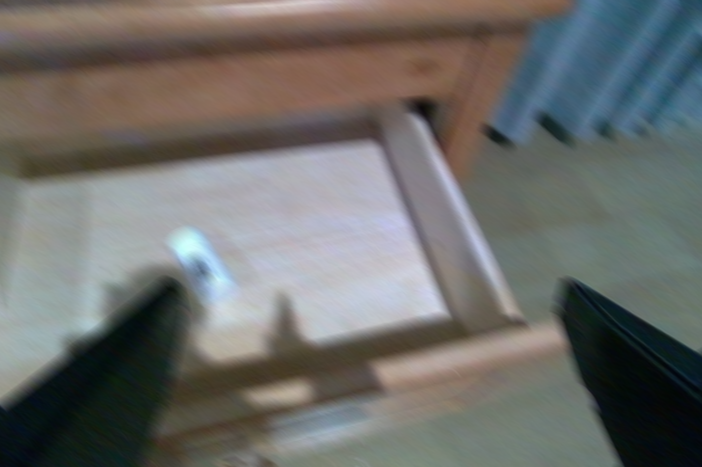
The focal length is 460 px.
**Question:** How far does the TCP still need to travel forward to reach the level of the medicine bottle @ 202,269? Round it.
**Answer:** 19 cm

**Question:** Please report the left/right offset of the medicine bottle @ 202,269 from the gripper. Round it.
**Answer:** 10 cm left

